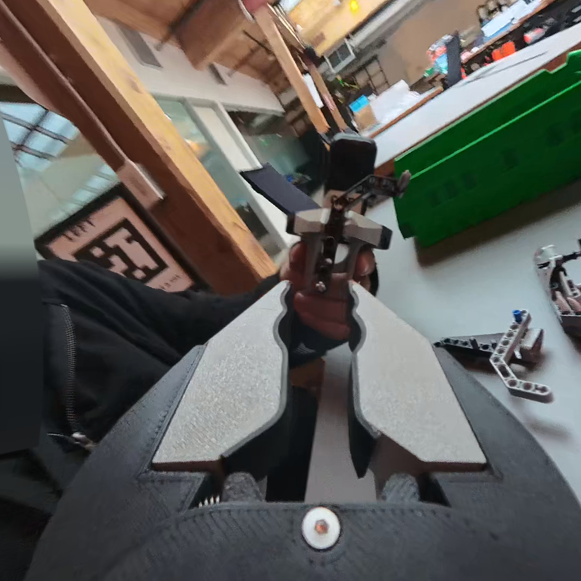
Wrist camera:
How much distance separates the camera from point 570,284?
~20.7 centimetres
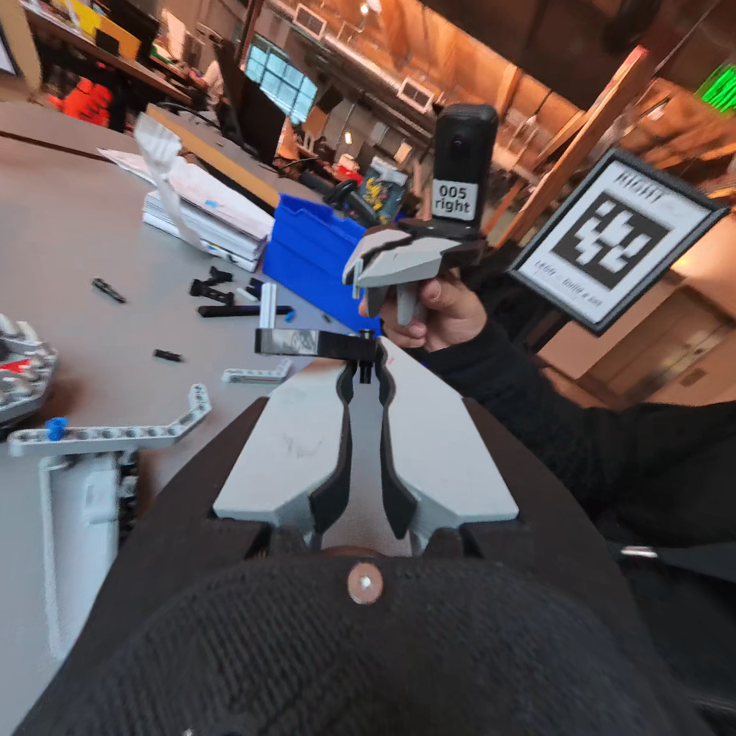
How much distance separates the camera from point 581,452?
~34.7 centimetres
